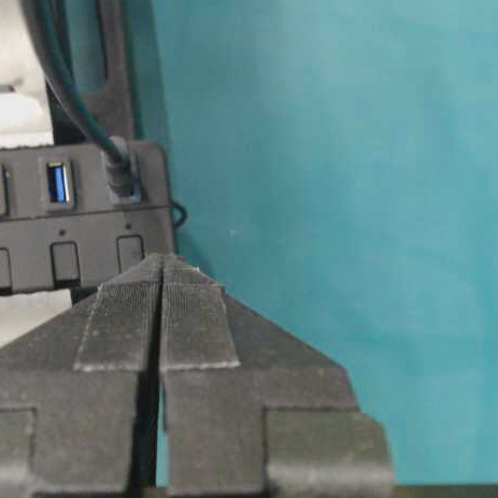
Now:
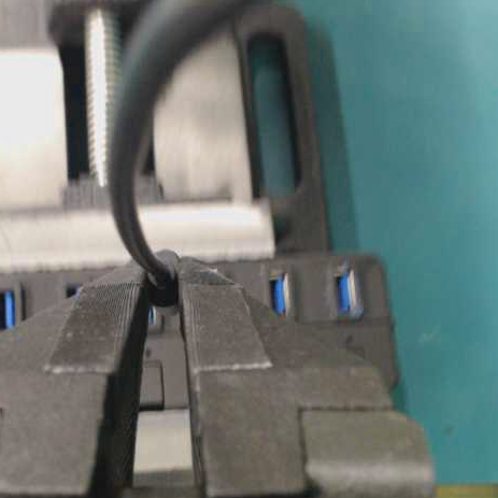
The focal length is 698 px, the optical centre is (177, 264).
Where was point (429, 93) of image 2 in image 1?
out of view
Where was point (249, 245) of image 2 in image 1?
[27, 133]
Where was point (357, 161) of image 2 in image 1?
[168, 60]
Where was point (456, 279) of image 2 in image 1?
[265, 174]
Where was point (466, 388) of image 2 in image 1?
[272, 279]
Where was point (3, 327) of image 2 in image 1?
out of view
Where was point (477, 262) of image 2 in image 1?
[285, 158]
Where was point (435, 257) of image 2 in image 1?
[244, 153]
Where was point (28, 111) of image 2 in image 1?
out of view
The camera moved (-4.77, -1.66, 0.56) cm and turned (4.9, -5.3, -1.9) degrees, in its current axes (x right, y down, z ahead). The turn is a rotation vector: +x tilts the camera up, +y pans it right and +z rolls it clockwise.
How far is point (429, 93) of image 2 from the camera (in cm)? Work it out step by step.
Same point in image 1: out of view, so can't triangulate
Estimated depth ~ 29.1 cm
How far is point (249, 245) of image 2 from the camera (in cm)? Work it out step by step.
Same point in image 1: (27, 133)
Lens distortion: small
Corrected for the turn = (27, 133) rotated by (-4.9, 5.3, 1.9) degrees = (98, 192)
Parallax in x = 98 - 249 = -151 px
Pixels from centre = 98 - 177 = -79 px
Depth = (focal length * move right - pixels from centre * move ahead) / parallax = (698 * (-4.77) - (-79) * 0.56) / (-151) = (-3329.46 - (-44.24)) / (-151) = -3285.22 / (-151) = 21.8 cm
